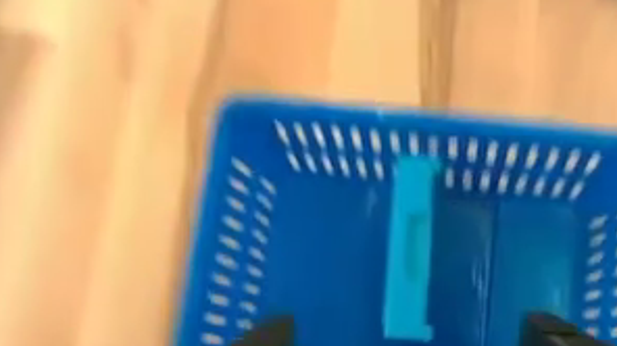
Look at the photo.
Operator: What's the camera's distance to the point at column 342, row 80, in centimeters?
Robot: 30.4 cm
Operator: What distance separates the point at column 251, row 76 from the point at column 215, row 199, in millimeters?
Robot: 91 mm
